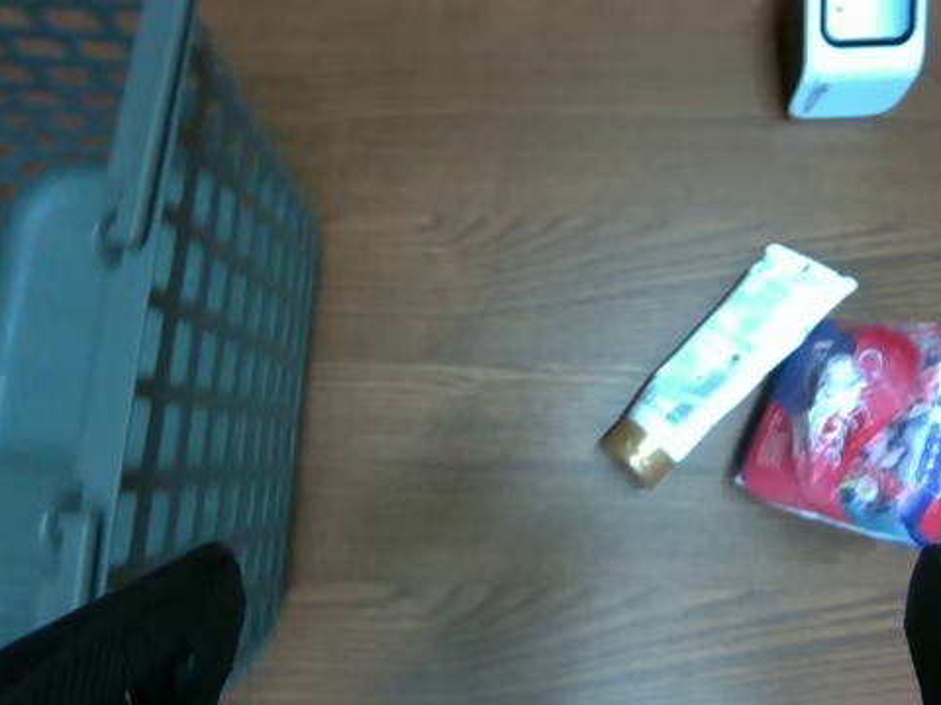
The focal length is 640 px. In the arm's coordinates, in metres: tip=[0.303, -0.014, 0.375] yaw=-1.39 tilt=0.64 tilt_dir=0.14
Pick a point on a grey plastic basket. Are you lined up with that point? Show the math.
Grey plastic basket: pixel (128, 241)
Where the gripper would land if lowered straight down: (545, 496)
Error right in the image ≈ -0.145 m
Error up in the image ≈ 0.092 m
Image right, in the arm's axes = (cos(yaw), sin(yaw)) = (cos(-1.39), sin(-1.39)) = (0.180, -0.984)
Image up, in the arm's axes = (-sin(yaw), cos(yaw)) = (0.984, 0.180)
Move = error right × image right + error up × image up = -0.145 × (0.180, -0.984) + 0.092 × (0.984, 0.180) = (0.064, 0.159) m
Target = tip + move = (0.303, -0.014) + (0.064, 0.159) = (0.367, 0.145) m
Distance to move = √(0.064² + 0.159²) = 0.171 m
Lined up (within 0.02 m)? 0.171 ≥ 0.02, so no
